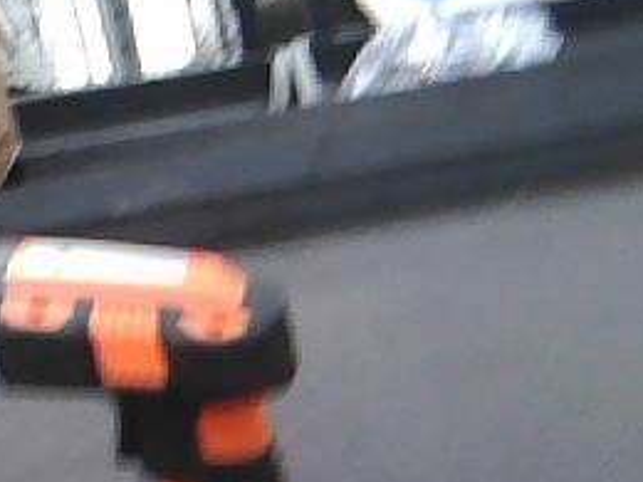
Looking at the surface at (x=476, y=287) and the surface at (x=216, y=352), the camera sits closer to the surface at (x=216, y=352).
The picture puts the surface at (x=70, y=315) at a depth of 38.5 cm.
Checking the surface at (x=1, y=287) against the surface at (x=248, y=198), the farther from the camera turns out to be the surface at (x=248, y=198).
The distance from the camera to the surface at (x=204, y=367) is 38.6 cm.
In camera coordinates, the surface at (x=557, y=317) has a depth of 73.8 cm.
